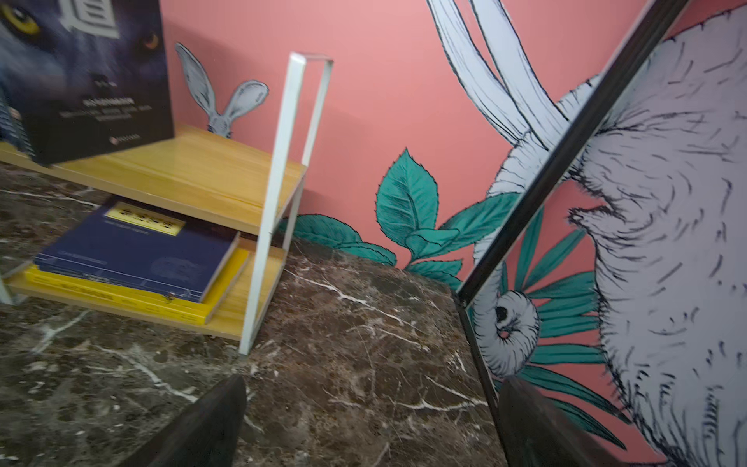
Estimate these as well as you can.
Prompt: What distance separates the black wolf-eyed book at (88,81) from the camera? Don't use digits.
Response: twenty-five centimetres

Prompt: Does the black wolf-eyed book at (88,81) lie left or right of the jaws?
Response: left

Prompt: For the hand to aim right at the black wolf-eyed book at (88,81), up or down according to its camera?
Response: up

